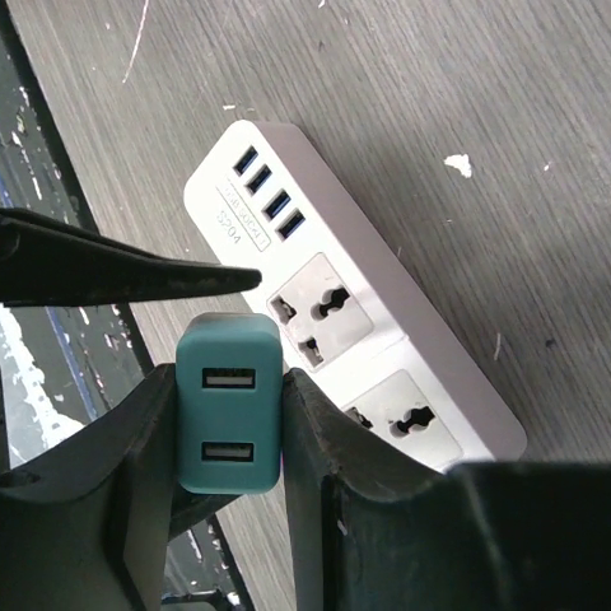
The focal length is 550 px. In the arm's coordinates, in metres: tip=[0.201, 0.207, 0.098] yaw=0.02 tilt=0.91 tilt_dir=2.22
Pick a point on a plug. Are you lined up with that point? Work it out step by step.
Plug: at (228, 357)
Spot straight below the gripper: (334, 336)
Offset right in the picture ~ 0.012 m, ignoring height (the point only appears left of the landing spot because of the viewpoint)
Offset up in the picture ~ 0.011 m, ignoring height (the point only appears below the landing spot because of the viewpoint)
Picture right, in the arm's axes = (cos(yaw), sin(yaw)) = (cos(0.02), sin(0.02)) = (1.000, 0.020)
Picture up, in the arm's axes = (-sin(yaw), cos(yaw)) = (-0.020, 1.000)
Move = offset right * picture right + offset up * picture up = 0.012 * (1.000, 0.020) + 0.011 * (-0.020, 1.000) = (0.012, 0.011) m
Target = tip + move = (0.201, 0.207) + (0.012, 0.011) = (0.213, 0.218) m
Length of the move = sqrt(0.012**2 + 0.011**2) = 0.016 m
Lined up (within 0.02 m)? 0.016 < 0.02, so yes
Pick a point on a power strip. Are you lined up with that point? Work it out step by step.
Power strip: at (367, 336)
Spot straight below the gripper: (334, 336)
Offset right in the picture ~ 0.013 m
Offset up in the picture ~ 0.002 m
Picture right, in the arm's axes = (cos(yaw), sin(yaw)) = (cos(0.02), sin(0.02)) = (1.000, 0.020)
Picture up, in the arm's axes = (-sin(yaw), cos(yaw)) = (-0.020, 1.000)
Move = offset right * picture right + offset up * picture up = 0.013 * (1.000, 0.020) + 0.002 * (-0.020, 1.000) = (0.013, 0.002) m
Target = tip + move = (0.201, 0.207) + (0.013, 0.002) = (0.214, 0.209) m
Length of the move = sqrt(0.013**2 + 0.002**2) = 0.013 m
Lined up (within 0.02 m)? 0.013 < 0.02, so yes
